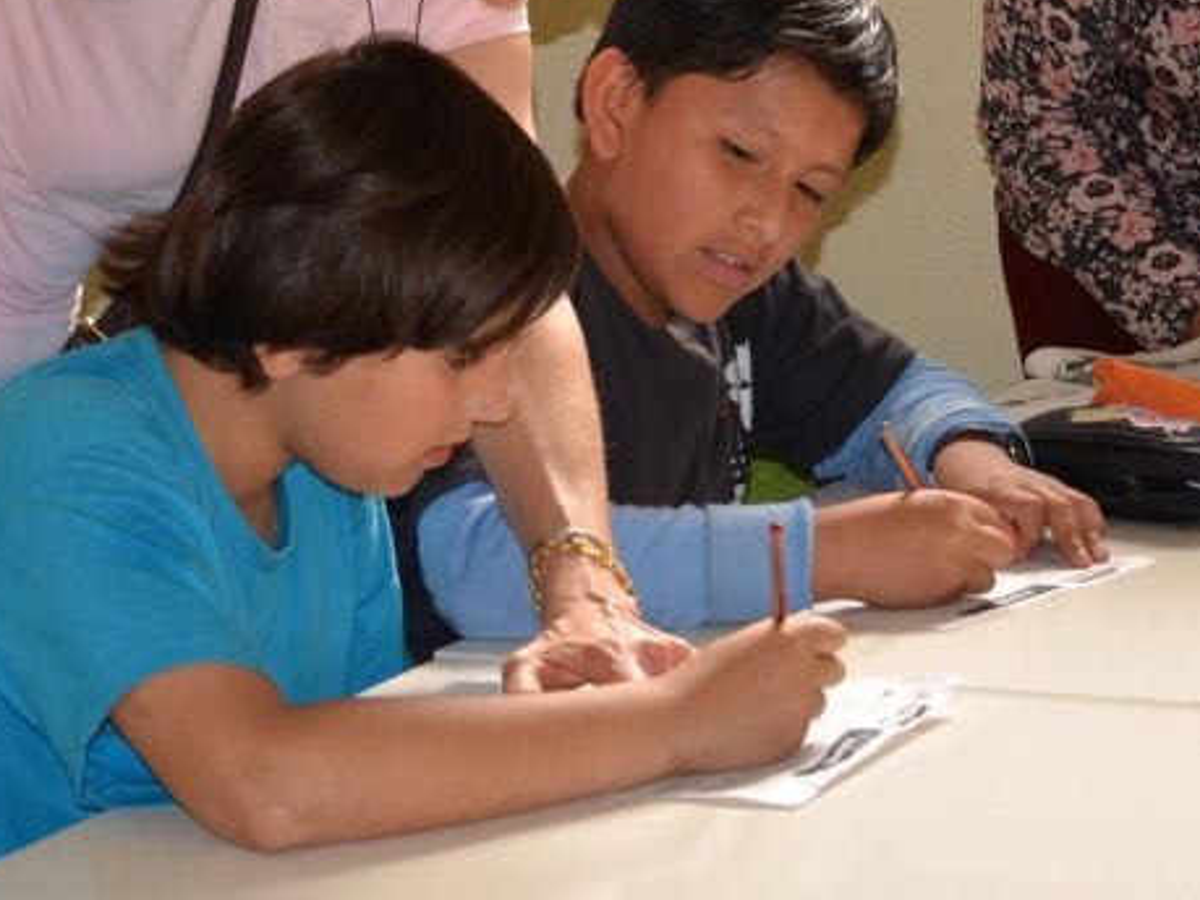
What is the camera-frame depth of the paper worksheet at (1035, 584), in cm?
193.5
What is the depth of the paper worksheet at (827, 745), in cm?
155.2
